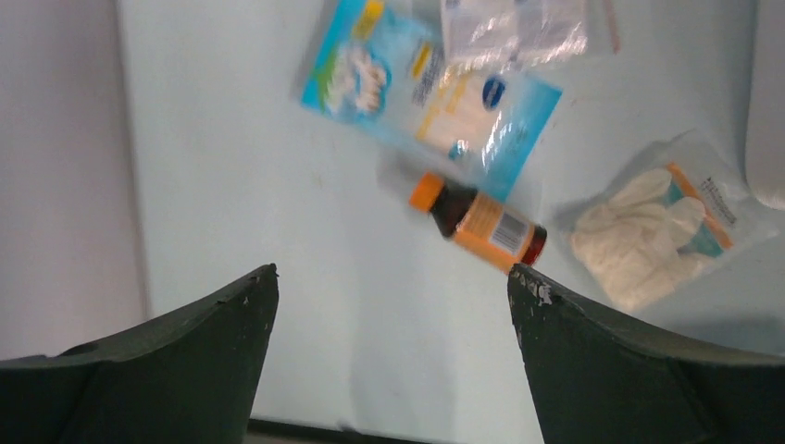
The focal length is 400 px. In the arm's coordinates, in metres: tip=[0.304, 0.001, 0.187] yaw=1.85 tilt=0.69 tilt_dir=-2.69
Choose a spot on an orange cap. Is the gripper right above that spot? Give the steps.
Orange cap: pixel (426, 191)
Spot straight below the gripper: (422, 210)
Gap right in the picture ≈ 0.003 m
Gap up in the picture ≈ 0.014 m
Picture right, in the arm's axes = (cos(yaw), sin(yaw)) = (cos(1.85), sin(1.85)) = (-0.276, 0.961)
Picture up, in the arm's axes = (-sin(yaw), cos(yaw)) = (-0.961, -0.276)
Move = gap right × picture right + gap up × picture up = 0.003 × (-0.276, 0.961) + 0.014 × (-0.961, -0.276) = (-0.014, -0.001) m
Goal = tip + move = (0.304, 0.001) + (-0.014, -0.001) = (0.290, 0.000) m
Length of the move = √((-0.014)² + (-0.001)²) = 0.014 m
Lined up (within 0.02 m)? 0.014 < 0.02, so yes
